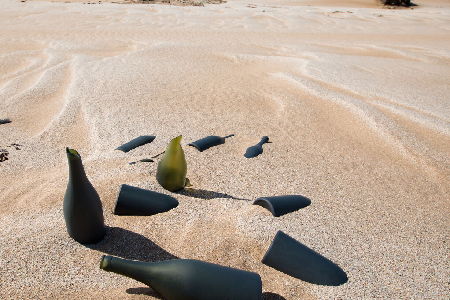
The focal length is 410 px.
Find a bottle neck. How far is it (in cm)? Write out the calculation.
Location: (126, 268)
Edges: (101, 260), (150, 274)
Apparent size = √((150 − 101)² + (274 − 260)²) = 51 px
Physical size ≈ 8.7 cm
Distance = focal length × physical size ÷ apparent size = 410 × 8.7 ÷ 51 = 69.9 cm
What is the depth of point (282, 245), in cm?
79.3
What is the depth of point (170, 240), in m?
0.897
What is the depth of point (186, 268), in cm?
69.9
